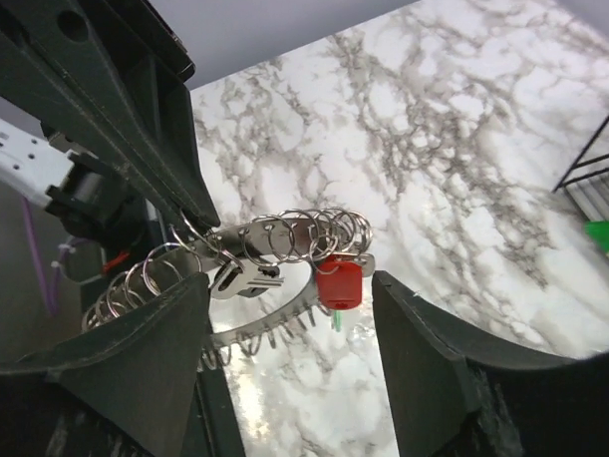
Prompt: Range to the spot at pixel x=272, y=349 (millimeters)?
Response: The depth is 460 mm.

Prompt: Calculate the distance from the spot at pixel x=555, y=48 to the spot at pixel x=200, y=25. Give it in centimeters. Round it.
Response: Around 57 cm.

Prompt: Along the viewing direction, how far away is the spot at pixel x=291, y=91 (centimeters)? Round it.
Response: 66 cm or so.

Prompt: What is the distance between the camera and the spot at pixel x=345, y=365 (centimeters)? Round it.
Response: 44 cm, roughly.

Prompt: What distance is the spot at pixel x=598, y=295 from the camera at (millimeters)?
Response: Maybe 430 mm.

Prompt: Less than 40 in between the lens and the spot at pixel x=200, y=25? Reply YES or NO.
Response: YES

